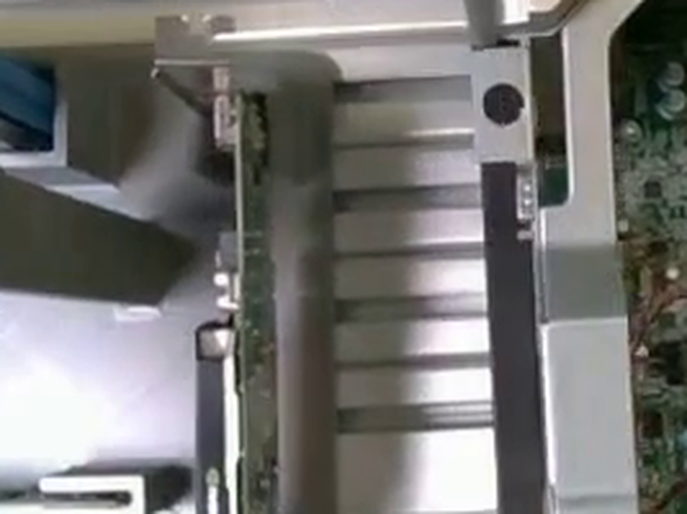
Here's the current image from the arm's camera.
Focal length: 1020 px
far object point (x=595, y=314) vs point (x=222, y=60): Point (x=222, y=60).
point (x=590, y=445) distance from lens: 0.190 m.
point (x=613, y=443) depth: 0.190 m.
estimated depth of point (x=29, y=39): 0.407 m.
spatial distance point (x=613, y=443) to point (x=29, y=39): 0.298 m.
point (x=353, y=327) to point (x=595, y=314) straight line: 0.189 m.
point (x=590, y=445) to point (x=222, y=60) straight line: 0.134 m.
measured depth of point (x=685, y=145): 0.340 m.
